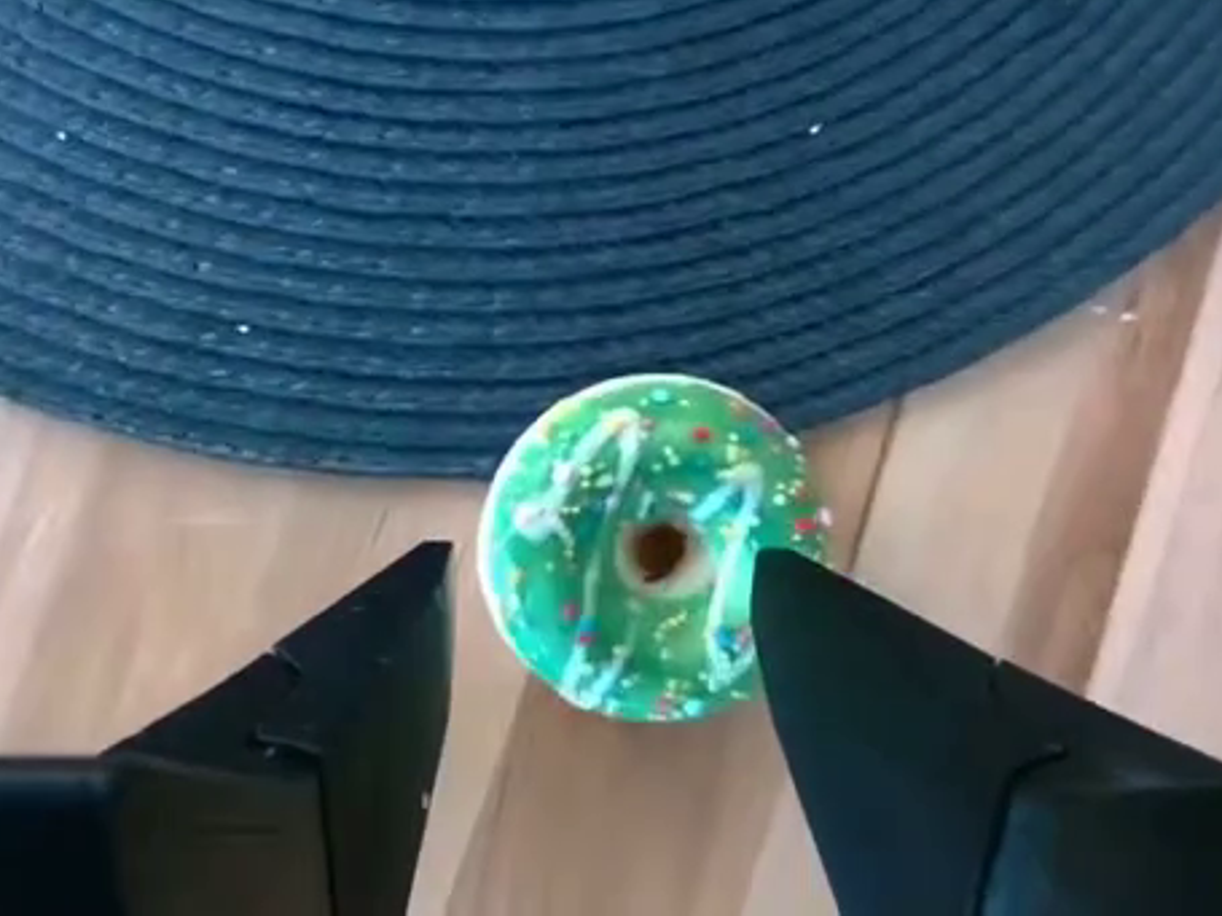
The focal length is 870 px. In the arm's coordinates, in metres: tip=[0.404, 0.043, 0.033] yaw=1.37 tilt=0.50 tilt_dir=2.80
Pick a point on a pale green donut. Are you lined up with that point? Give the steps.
Pale green donut: at (648, 487)
Spot straight below the gripper: (617, 590)
Error right in the image: about 0.004 m
Error up in the image: about 0.014 m
Image right, in the arm's axes = (cos(yaw), sin(yaw)) = (cos(1.37), sin(1.37)) = (0.199, 0.980)
Image up, in the arm's axes = (-sin(yaw), cos(yaw)) = (-0.980, 0.199)
Move = error right * image right + error up * image up = 0.004 * (0.199, 0.980) + 0.014 * (-0.980, 0.199) = (-0.013, 0.007) m
Target = tip + move = (0.404, 0.043) + (-0.013, 0.007) = (0.391, 0.050) m
Length of the move = sqrt((-0.013)^2 + 0.007^2) = 0.015 m
Lined up (within 0.02 m)? 0.015 < 0.02, so yes
